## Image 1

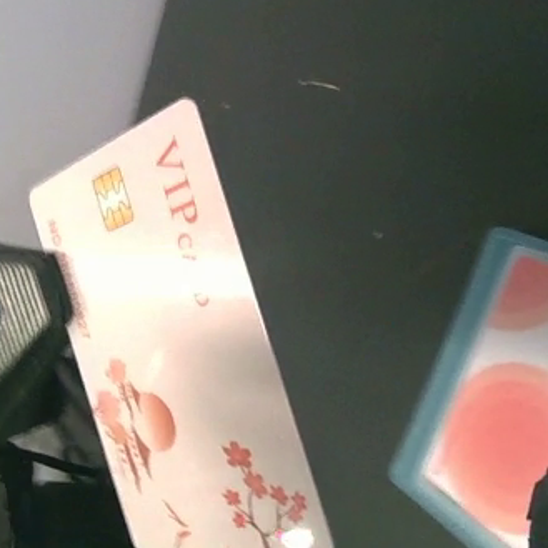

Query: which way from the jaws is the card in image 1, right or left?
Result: left
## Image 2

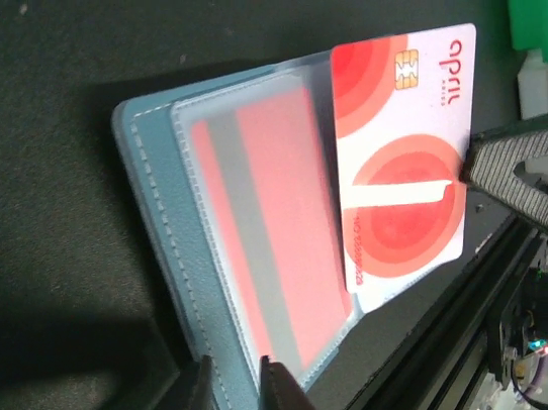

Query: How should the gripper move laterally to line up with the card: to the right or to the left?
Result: right
